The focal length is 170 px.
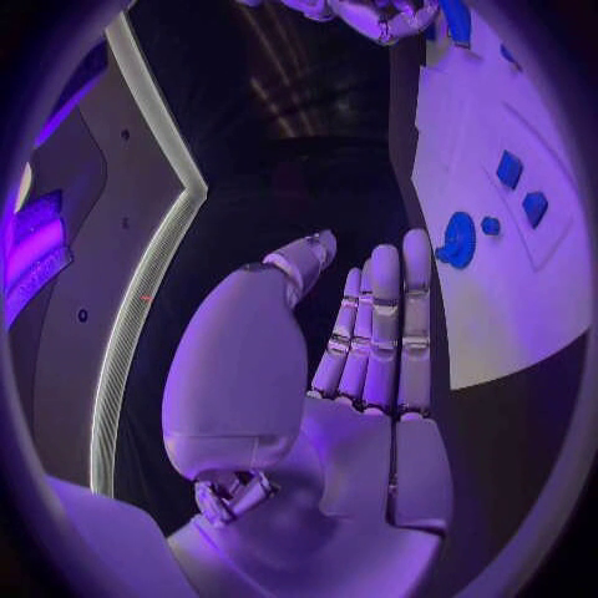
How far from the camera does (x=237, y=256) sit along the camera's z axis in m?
0.847

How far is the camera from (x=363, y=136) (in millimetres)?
818

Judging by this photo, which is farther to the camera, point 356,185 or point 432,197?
point 356,185

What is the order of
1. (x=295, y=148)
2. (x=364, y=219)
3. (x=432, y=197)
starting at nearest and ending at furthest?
(x=432, y=197), (x=364, y=219), (x=295, y=148)

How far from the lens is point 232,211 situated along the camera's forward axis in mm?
1004

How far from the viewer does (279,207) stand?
0.887 meters

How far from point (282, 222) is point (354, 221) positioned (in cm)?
36.6

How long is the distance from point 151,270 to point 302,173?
1171 millimetres

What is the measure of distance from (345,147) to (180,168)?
4.291 feet

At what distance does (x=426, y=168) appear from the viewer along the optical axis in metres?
0.231

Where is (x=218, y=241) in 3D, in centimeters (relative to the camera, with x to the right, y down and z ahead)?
(-50.2, -28.8, 93.8)

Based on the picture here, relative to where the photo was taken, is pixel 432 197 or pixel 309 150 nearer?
pixel 432 197

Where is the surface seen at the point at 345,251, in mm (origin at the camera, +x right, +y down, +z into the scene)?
(189, -165, 689)

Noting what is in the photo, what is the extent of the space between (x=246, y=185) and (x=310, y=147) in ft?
1.640

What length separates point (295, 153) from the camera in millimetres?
1011

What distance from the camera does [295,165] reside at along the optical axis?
0.984 m

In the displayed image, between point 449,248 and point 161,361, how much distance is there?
123.5 cm

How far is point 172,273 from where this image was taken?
0.975m

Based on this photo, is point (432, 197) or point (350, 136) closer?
point (432, 197)

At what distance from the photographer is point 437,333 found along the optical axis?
0.797ft

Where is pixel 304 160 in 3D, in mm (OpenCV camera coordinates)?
(25, -745, 979)

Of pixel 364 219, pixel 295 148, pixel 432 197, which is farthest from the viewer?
pixel 295 148

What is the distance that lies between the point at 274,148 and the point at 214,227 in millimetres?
615
